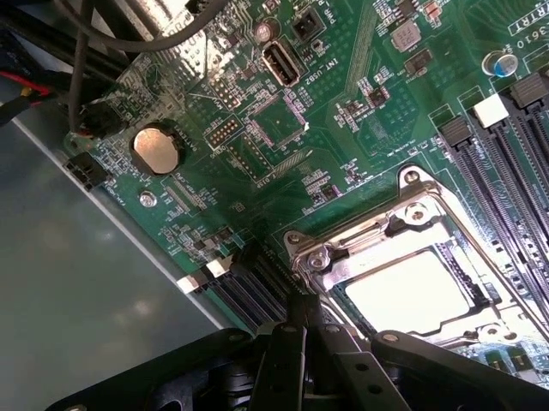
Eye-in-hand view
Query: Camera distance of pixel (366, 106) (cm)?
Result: About 11.8 cm from the camera.
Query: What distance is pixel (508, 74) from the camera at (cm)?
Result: Its depth is about 9.8 cm.
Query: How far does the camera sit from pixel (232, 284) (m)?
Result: The depth is 0.165 m.
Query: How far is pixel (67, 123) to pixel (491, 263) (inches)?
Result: They're about 7.6 in apart.
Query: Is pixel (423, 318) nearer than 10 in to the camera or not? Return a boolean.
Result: true
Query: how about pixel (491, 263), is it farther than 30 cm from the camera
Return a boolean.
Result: false
